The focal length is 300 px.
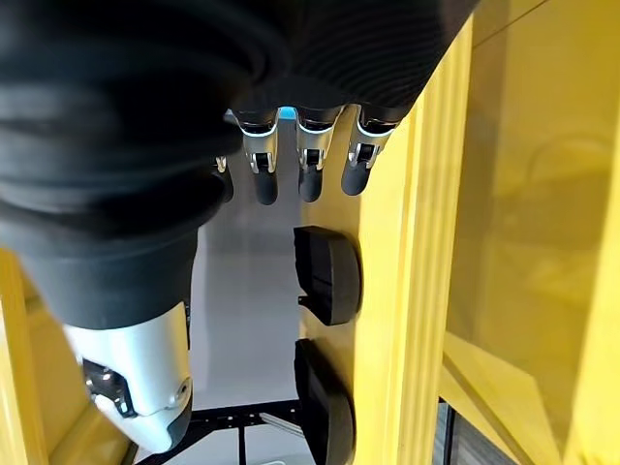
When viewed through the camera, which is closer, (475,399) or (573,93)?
(573,93)

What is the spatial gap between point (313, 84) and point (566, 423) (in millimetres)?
656

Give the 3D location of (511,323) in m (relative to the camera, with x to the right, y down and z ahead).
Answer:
(0.409, 0.142, 0.575)

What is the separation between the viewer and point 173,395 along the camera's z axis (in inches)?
3.11

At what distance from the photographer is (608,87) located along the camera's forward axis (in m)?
0.408

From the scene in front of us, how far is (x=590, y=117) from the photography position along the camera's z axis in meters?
0.435

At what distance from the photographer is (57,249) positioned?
0.053 m

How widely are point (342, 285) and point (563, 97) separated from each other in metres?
0.469

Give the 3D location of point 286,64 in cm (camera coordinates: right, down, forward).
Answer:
(-0.2, -4.0, 6.6)

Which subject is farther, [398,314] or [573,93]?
[573,93]

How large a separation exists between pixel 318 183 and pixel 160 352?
0.144 m

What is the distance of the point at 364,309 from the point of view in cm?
37.0

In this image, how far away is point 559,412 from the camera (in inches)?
18.98

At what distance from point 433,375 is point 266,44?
1.065 feet

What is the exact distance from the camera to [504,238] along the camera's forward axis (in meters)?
0.591

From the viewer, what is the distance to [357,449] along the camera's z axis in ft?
1.341

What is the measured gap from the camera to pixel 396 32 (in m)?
0.068

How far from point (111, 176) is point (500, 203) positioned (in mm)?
704

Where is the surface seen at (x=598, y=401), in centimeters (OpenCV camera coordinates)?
(43.4, 22.0, 42.6)

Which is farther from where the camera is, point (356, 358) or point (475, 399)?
point (475, 399)

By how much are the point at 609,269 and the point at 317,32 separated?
1.845ft

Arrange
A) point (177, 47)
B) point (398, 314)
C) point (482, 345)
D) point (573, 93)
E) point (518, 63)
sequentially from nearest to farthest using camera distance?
point (177, 47), point (398, 314), point (573, 93), point (518, 63), point (482, 345)

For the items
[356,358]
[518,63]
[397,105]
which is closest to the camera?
[397,105]
